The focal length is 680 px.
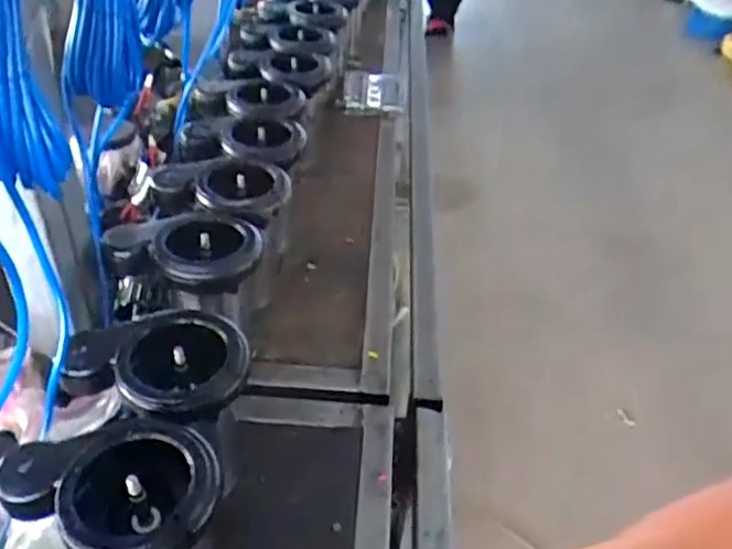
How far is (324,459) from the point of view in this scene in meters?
0.75

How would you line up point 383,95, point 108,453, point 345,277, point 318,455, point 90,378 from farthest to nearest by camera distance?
point 383,95
point 345,277
point 318,455
point 90,378
point 108,453

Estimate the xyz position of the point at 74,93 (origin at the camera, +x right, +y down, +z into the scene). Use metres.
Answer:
(-0.293, -0.182, 0.686)

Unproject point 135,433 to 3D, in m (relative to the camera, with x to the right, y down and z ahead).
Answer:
(-0.182, 0.126, 0.539)

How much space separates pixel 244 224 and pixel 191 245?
2.63 inches

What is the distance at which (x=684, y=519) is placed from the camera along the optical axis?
0.39 m

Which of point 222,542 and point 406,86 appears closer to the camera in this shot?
point 222,542

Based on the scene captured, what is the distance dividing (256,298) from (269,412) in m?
0.22

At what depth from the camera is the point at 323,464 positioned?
0.74 meters

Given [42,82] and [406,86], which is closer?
[42,82]

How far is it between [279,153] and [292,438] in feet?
1.22

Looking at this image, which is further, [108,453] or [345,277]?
[345,277]

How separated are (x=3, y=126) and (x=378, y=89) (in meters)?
1.01

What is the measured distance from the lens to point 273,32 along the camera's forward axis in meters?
1.32

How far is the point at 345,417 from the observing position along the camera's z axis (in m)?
0.79

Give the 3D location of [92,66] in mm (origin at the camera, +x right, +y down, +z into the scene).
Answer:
(-265, -201, 662)

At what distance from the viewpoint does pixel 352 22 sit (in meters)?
1.35

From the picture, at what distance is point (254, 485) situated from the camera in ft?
2.35

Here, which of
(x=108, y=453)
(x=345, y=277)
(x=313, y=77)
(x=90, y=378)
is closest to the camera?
(x=108, y=453)

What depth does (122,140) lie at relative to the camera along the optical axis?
44.11 inches

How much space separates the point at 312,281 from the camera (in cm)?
101.1

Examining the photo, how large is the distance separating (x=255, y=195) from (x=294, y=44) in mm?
502

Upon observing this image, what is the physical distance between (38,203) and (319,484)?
39.1 cm
